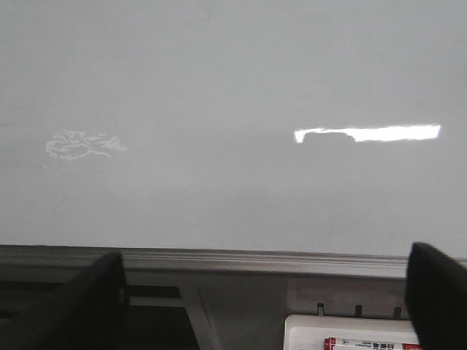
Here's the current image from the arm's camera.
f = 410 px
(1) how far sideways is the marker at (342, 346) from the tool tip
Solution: Right: 8 cm
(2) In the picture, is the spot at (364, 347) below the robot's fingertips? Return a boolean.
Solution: True
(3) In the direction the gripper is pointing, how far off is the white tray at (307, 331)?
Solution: About 26 cm
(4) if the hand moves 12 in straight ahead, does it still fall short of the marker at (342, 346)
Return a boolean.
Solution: False
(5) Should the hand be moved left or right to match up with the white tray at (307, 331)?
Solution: Right
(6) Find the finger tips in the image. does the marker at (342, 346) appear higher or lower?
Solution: Lower
